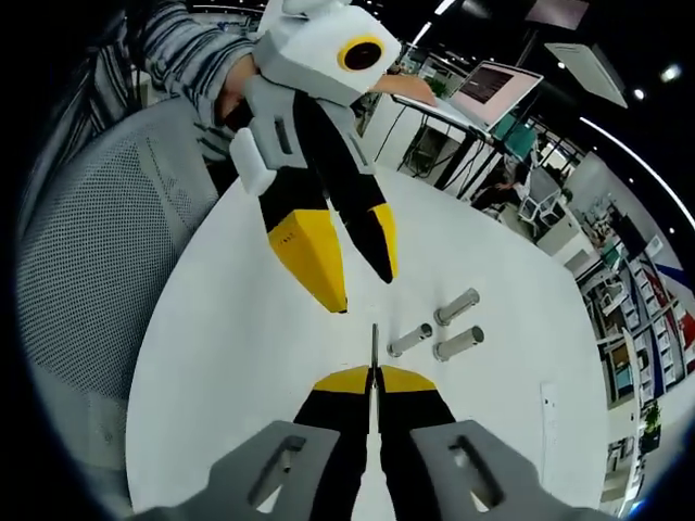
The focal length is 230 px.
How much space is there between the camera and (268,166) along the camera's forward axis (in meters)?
0.086

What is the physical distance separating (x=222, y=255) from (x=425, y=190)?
42.1cm

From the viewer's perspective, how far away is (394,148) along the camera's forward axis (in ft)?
5.769

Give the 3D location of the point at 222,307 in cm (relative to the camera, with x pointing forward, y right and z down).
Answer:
(19.2, -13.6, 4.2)

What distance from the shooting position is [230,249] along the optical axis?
231 millimetres

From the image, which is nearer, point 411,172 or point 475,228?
point 475,228

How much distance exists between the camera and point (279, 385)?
174 millimetres

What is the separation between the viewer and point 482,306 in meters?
0.330

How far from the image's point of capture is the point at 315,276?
0.324 feet

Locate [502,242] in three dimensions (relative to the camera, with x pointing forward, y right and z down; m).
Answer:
(0.495, 0.352, -0.057)

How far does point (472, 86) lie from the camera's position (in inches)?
19.39

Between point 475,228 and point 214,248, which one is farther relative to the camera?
point 475,228

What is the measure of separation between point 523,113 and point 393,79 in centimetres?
145.5

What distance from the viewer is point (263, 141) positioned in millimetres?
85

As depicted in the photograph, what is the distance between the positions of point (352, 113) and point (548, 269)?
756 millimetres

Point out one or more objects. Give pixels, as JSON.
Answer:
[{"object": "cotter pin", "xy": [374, 345]}]

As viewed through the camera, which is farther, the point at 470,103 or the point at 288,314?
the point at 470,103

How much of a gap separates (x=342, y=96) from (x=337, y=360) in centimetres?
22.3
